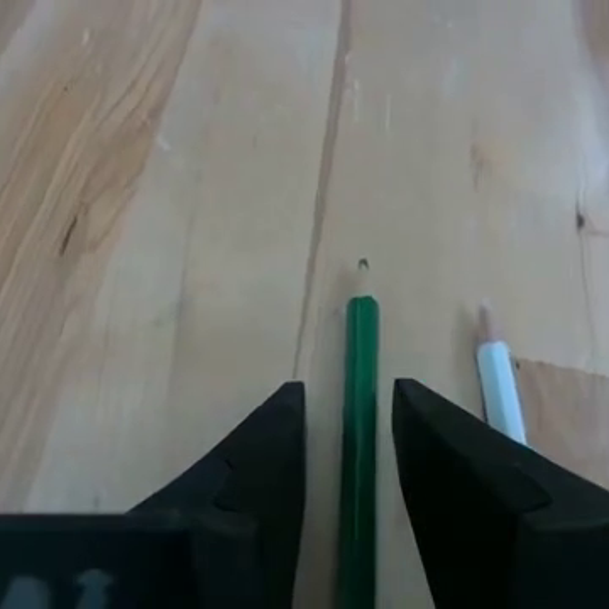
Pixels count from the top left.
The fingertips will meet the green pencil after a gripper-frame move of zero centimetres right, two centimetres down and two centimetres back.
